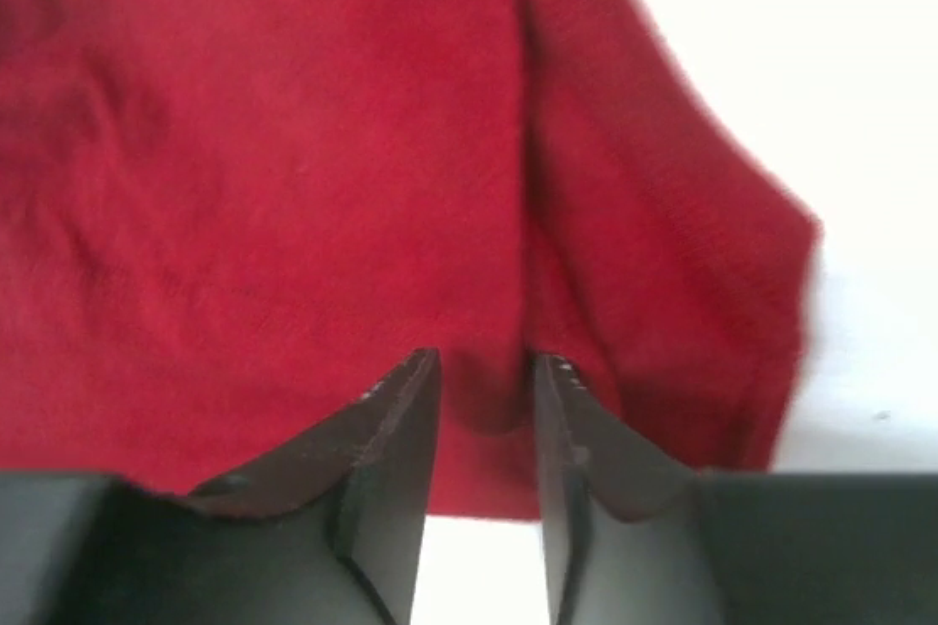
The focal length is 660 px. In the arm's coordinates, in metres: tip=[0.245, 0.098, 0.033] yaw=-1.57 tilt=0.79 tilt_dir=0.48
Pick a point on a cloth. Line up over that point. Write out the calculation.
Cloth: pixel (276, 137)
Where the gripper would land: (507, 358)
Error right in the image ≈ -0.068 m
Error up in the image ≈ 0.053 m
Image right, in the arm's axes = (cos(yaw), sin(yaw)) = (cos(-1.57), sin(-1.57)) = (0.001, -1.000)
Image up, in the arm's axes = (-sin(yaw), cos(yaw)) = (1.000, 0.001)
Move = error right * image right + error up * image up = -0.068 * (0.001, -1.000) + 0.053 * (1.000, 0.001) = (0.053, 0.068) m
New position = tip + move = (0.245, 0.098) + (0.053, 0.068) = (0.298, 0.166) m
Length of the move = sqrt(0.053^2 + 0.068^2) = 0.086 m
Lined up already (within 0.02 m)? 0.086 >= 0.02, so no
